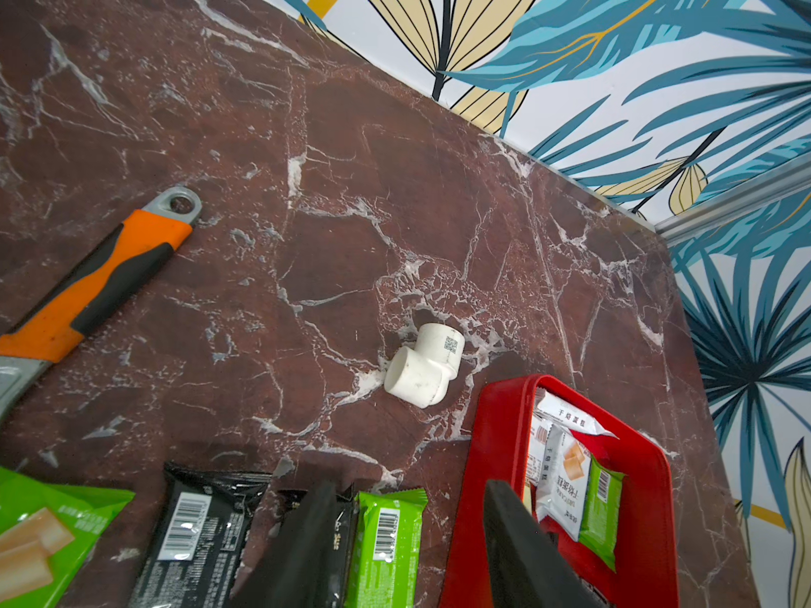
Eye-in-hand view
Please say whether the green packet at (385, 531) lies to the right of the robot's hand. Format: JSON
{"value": false}

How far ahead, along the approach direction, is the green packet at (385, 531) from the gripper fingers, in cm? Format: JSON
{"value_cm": 6.9}

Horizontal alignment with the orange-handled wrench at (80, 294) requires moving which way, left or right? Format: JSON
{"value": "left"}

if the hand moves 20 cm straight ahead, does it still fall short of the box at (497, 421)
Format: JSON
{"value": false}

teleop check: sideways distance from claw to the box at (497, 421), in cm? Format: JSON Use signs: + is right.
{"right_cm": 7.0}

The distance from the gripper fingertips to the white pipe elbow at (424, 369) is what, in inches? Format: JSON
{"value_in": 5.8}

